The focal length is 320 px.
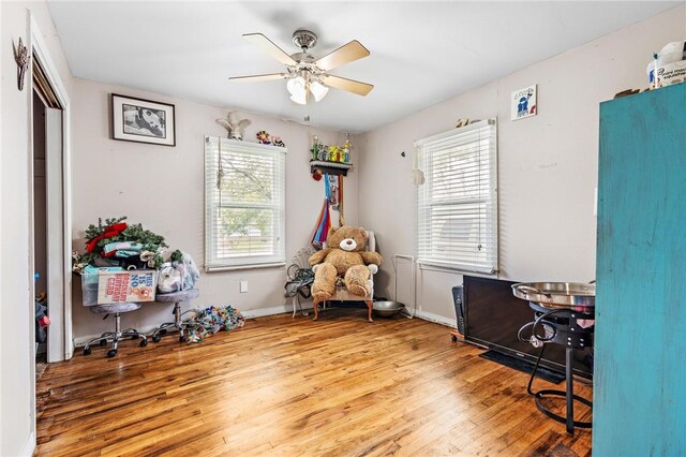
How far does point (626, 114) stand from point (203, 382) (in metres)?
2.75

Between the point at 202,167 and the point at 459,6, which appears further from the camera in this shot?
the point at 202,167

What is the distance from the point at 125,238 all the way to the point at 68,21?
5.40 ft

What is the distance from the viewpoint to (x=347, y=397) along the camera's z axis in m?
2.04

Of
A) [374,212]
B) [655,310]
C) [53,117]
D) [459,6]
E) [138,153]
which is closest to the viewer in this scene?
[655,310]

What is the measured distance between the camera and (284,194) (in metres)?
4.14

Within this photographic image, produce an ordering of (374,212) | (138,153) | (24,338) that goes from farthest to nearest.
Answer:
(374,212)
(138,153)
(24,338)

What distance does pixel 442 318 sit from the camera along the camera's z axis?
3598 mm

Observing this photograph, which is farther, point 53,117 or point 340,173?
point 340,173

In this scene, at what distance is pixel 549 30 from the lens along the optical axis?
2.25m

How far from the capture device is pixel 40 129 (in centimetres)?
283

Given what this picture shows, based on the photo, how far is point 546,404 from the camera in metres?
1.95

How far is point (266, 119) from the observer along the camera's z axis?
158 inches

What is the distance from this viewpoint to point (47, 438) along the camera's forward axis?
1.64 metres

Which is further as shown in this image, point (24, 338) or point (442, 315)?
point (442, 315)

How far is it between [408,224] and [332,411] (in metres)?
2.55

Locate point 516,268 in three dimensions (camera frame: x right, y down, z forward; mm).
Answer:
(1568, 364, 2896)

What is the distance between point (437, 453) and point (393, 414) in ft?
1.17

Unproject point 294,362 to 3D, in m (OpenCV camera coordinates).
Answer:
(-0.40, 1.09, 2.60)

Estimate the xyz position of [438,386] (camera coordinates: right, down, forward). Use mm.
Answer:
(652, 1075, 2174)

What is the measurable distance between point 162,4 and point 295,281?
9.66 ft

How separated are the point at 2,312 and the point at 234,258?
2.55 meters

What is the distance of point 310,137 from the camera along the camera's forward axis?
4.36 metres
